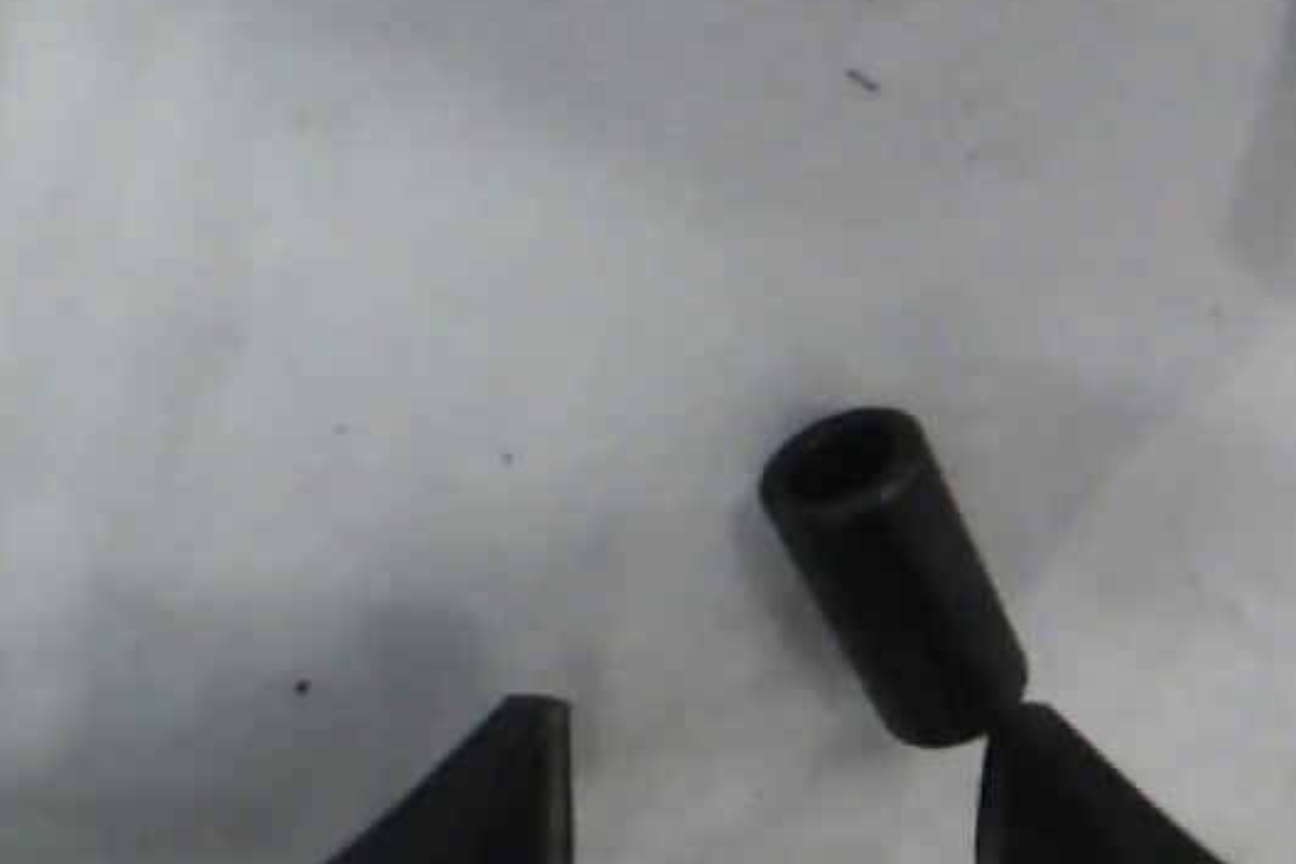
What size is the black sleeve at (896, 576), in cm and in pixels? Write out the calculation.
Actual size ≈ 3.8 cm
Endpoints: (818, 420), (976, 737)
Size in pixels = sqrt((976 - 818)^2 + (737 - 420)^2) = 354 px
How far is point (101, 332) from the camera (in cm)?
10.0
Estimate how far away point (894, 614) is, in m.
0.120
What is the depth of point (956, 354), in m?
0.131
